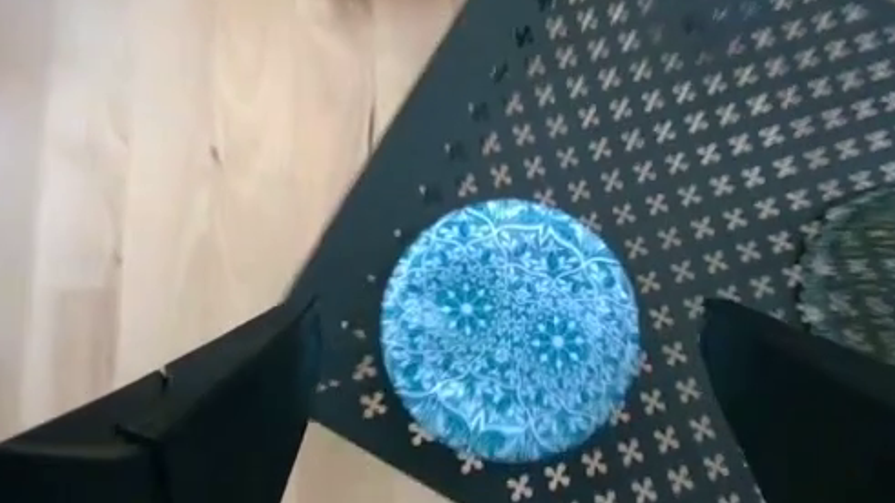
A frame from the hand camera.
The breadth of the round blue patterned candle holder at pixel column 509, row 305 is about 6.1cm.
The distance between the lens and the round blue patterned candle holder at pixel column 509, row 305 is 14.1cm.
